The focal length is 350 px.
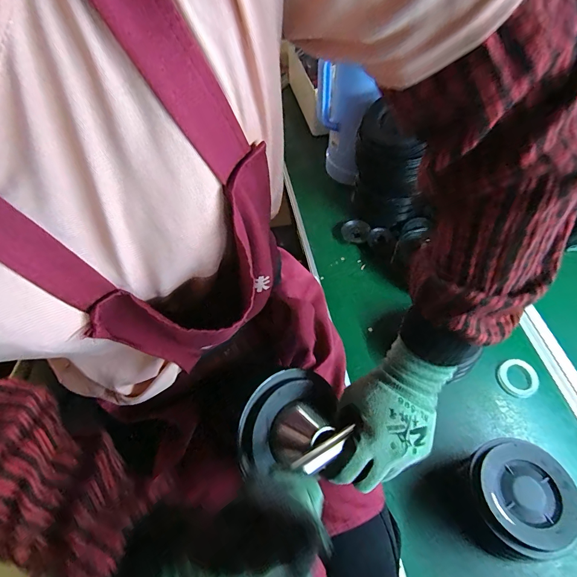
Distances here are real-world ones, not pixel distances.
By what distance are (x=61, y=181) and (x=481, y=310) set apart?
284 mm

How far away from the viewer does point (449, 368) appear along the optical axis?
31.8cm

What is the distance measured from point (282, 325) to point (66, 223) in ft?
0.97

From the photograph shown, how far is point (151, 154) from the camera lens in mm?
175

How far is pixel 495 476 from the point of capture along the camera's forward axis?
41.5cm

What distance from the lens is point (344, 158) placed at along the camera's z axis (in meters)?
0.77

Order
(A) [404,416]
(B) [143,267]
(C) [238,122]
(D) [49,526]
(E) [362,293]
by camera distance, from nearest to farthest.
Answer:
(C) [238,122]
(B) [143,267]
(D) [49,526]
(A) [404,416]
(E) [362,293]

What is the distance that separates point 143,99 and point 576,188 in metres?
0.25

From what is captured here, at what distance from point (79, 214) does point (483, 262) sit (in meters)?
0.26

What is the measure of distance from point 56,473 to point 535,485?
494 millimetres

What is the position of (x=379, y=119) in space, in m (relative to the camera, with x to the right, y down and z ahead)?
(0.151, -0.279, 0.581)

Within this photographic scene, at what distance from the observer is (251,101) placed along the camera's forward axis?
0.19m

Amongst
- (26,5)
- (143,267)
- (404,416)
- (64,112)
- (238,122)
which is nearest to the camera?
(26,5)

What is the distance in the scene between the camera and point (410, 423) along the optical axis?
0.32m

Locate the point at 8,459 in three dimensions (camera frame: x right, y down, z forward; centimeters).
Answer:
(-21.0, 12.8, 26.3)

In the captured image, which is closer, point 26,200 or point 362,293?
point 26,200

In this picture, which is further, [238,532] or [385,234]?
[385,234]

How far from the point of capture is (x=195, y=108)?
16.9 cm

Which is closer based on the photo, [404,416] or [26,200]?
[26,200]

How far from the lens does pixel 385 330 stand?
603 mm

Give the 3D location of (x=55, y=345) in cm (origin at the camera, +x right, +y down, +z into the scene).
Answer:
(-14.3, 3.5, 21.6)

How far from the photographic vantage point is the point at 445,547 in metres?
0.43

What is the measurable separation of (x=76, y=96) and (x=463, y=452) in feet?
1.91
